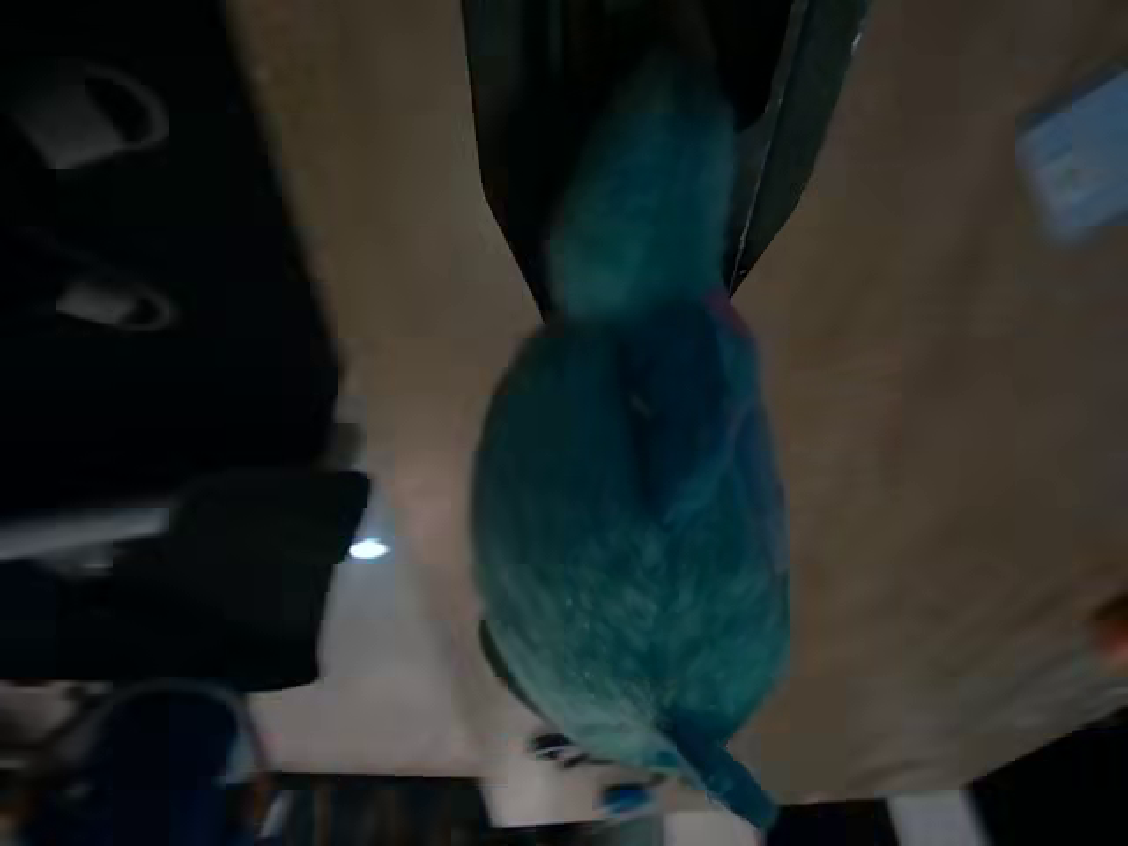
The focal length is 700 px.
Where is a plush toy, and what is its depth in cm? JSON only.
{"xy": [631, 527], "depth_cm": 6.6}
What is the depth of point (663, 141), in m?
0.06
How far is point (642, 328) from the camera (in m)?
0.07
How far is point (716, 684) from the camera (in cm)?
7.6
